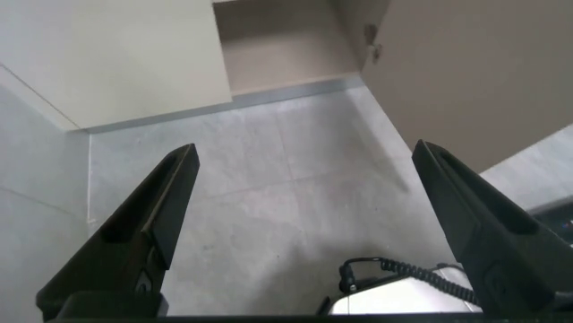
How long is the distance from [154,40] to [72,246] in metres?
0.515

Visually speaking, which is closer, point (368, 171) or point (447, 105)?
point (447, 105)

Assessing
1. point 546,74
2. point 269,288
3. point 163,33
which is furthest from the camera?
point 269,288

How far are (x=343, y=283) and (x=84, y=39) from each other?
0.624 metres

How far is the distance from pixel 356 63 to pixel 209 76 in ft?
1.276

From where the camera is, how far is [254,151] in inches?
32.25

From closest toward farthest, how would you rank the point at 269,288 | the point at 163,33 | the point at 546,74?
the point at 546,74, the point at 163,33, the point at 269,288

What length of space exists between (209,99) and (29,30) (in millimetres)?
348

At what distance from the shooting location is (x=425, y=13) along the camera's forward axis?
19.96 inches

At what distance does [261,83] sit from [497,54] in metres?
0.498

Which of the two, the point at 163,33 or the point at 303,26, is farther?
the point at 303,26

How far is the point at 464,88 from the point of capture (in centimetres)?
49.1

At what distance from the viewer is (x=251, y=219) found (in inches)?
29.51

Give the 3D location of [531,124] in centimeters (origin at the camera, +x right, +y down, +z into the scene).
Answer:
(35.2, -6.1, 41.2)

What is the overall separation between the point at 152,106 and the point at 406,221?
2.331ft

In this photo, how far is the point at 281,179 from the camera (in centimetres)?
79.2

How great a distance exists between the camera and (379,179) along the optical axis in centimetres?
80.8

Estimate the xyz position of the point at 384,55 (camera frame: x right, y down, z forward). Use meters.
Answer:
(0.223, -0.251, 0.654)

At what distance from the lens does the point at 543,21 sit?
0.352 meters

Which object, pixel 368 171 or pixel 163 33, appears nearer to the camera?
pixel 163 33

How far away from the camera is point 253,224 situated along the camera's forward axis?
74.4cm

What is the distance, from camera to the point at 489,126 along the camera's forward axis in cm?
47.4

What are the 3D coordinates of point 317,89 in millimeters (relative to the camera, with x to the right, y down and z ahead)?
(94, -229, 865)
